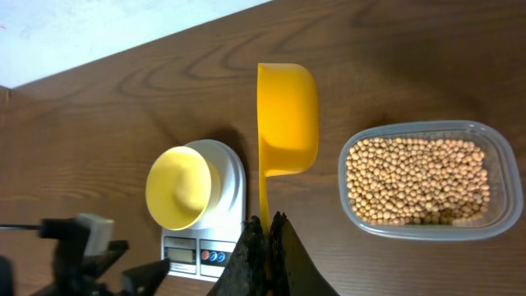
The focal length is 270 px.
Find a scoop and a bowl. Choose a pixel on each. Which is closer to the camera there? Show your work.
Scoop: pixel (288, 98), depth ≈ 10.9 cm
Bowl: pixel (499, 219), depth ≈ 24.4 cm
Depths: 10.9 < 24.4
Answer: scoop
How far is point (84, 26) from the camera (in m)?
0.56
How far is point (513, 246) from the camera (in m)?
0.29
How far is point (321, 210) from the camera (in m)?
0.38
